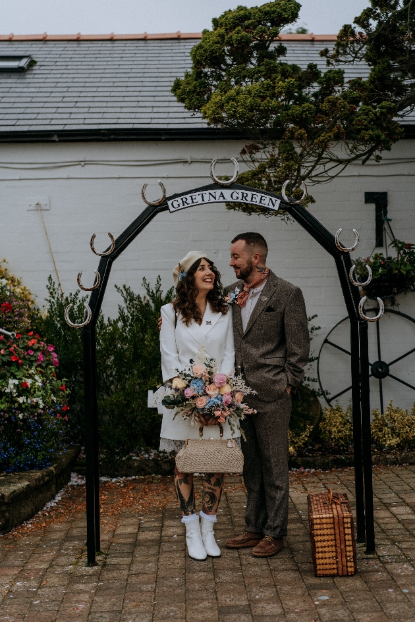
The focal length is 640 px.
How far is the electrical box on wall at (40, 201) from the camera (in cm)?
679.7
